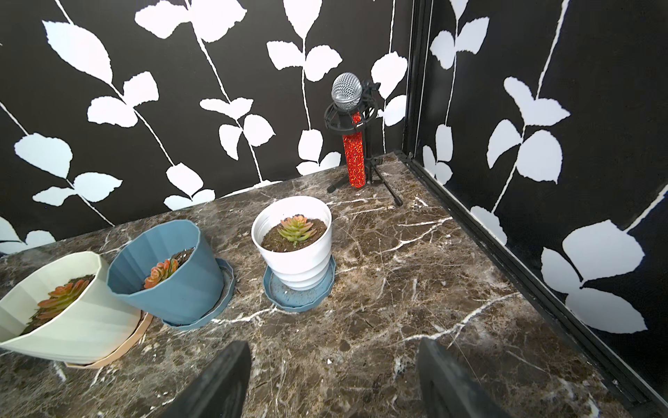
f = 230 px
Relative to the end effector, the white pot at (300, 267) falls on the left.
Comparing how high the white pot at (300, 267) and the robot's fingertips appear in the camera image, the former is higher.
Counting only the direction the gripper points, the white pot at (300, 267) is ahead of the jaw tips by 22 centimeters.
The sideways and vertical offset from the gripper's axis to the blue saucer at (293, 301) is 7 centimeters left and 22 centimeters down.
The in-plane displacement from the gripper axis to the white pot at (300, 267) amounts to 5 centimeters left and 14 centimeters down.
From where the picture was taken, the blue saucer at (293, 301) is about 41 centimeters away.
